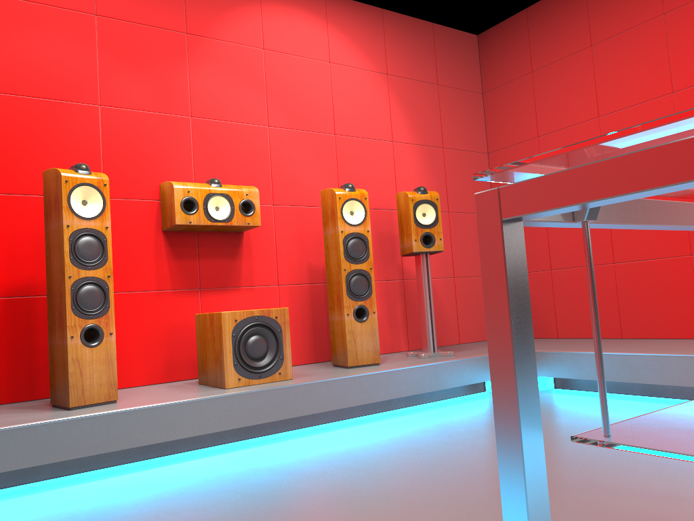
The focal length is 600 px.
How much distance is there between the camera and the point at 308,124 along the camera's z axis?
12.9ft

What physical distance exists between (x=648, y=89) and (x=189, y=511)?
360 centimetres

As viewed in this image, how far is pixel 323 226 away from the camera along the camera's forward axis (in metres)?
3.57

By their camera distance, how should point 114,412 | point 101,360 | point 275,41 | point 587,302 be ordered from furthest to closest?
point 587,302 > point 275,41 > point 101,360 > point 114,412

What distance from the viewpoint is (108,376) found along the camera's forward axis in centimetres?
258

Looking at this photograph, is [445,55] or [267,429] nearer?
[267,429]

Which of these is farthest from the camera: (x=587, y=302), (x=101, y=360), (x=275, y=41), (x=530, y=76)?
(x=530, y=76)

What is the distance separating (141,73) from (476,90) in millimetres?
2722

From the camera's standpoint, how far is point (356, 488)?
1.97 metres

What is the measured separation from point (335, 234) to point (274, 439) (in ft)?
3.91

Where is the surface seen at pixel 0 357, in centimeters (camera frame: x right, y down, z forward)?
(-163, 45, 283)

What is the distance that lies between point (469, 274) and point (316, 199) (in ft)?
4.74

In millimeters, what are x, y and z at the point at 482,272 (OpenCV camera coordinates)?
(102, 9, 456)

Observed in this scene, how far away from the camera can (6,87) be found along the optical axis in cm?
296

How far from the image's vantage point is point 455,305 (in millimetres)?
4520

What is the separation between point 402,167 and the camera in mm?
4368

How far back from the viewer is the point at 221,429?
258cm

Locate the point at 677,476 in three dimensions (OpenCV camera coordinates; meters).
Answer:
(1.02, 0.67, 1.86)

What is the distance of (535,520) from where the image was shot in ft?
1.40

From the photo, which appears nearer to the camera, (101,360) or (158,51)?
(101,360)

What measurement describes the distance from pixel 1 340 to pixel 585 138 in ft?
12.3

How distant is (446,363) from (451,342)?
114cm

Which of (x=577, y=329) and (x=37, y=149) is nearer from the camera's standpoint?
(x=37, y=149)
